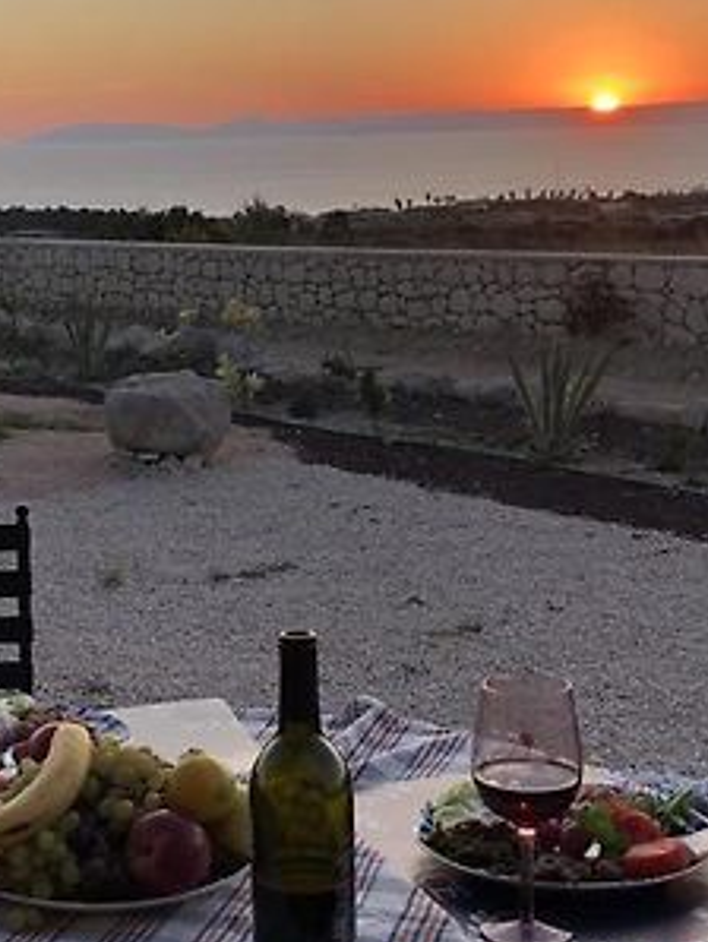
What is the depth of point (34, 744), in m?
2.049
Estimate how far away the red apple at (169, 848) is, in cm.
184.7
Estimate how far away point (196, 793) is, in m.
1.886
